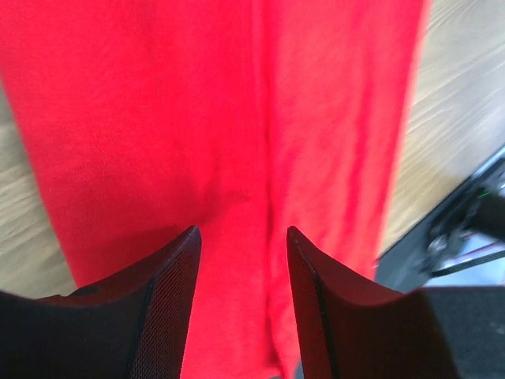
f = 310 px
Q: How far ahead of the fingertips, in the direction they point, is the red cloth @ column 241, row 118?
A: 1.8 in
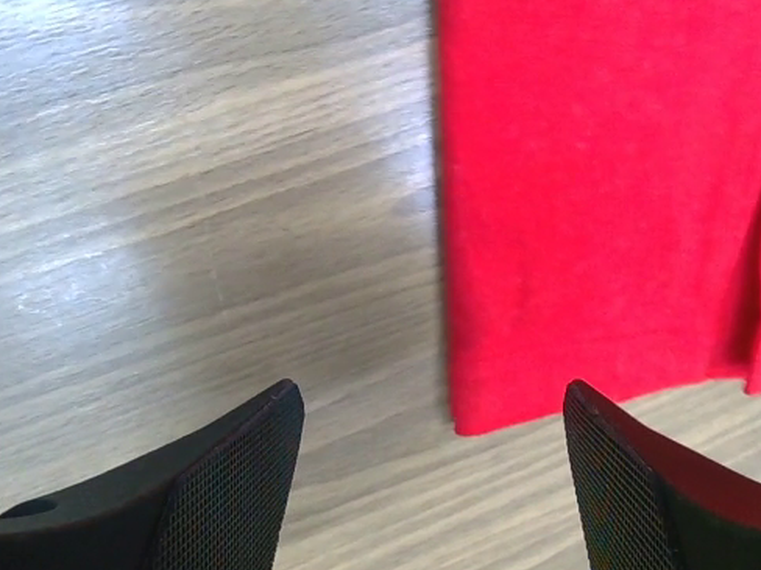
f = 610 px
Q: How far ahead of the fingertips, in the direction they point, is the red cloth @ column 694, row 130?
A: 2.6 in
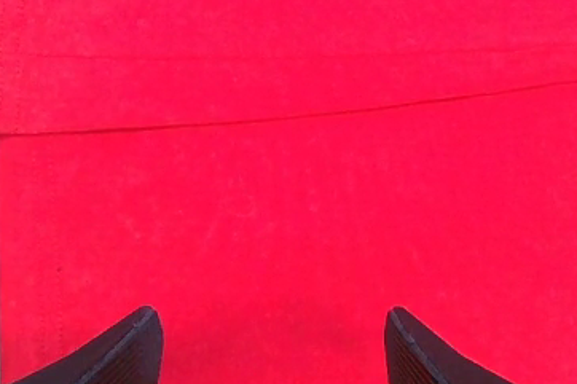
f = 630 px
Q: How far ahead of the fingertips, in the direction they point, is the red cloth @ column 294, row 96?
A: 4.4 in
